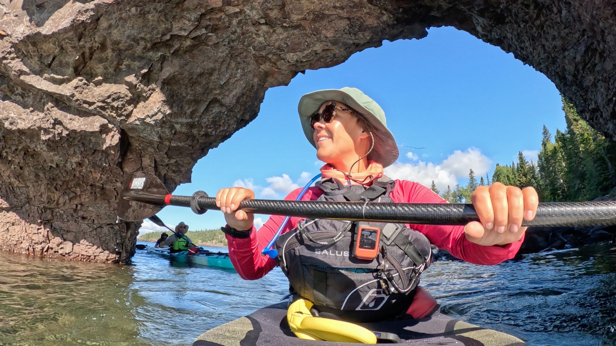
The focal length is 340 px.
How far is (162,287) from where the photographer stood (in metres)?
5.65

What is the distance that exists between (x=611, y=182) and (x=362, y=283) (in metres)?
35.3

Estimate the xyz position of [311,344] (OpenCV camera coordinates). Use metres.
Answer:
(0.01, 0.77, 1.50)

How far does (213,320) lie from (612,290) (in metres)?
4.74

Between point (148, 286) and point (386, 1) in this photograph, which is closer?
point (148, 286)

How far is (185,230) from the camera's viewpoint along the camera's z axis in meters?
15.4

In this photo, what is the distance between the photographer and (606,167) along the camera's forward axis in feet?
97.9

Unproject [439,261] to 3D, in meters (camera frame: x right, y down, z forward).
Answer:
(5.13, 3.45, 13.09)

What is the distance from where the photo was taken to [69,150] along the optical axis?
7566 mm

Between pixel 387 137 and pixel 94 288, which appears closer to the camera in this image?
pixel 387 137

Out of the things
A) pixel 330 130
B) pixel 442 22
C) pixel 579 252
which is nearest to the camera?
pixel 330 130

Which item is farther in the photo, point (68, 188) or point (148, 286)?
point (68, 188)

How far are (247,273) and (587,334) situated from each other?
2.65m

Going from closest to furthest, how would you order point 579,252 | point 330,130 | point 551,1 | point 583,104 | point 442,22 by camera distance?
point 330,130
point 551,1
point 583,104
point 442,22
point 579,252

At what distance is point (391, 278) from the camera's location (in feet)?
5.85

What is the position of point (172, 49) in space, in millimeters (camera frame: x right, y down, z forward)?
(-2839, -2570, 7016)

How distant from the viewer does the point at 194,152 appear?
880 cm

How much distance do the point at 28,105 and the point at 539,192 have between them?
48978 millimetres

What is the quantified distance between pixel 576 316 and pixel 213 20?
7.32 metres

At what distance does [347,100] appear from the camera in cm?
225

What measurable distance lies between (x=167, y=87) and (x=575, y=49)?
7785mm

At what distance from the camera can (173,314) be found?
3.64m

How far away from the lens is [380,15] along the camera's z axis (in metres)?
7.20
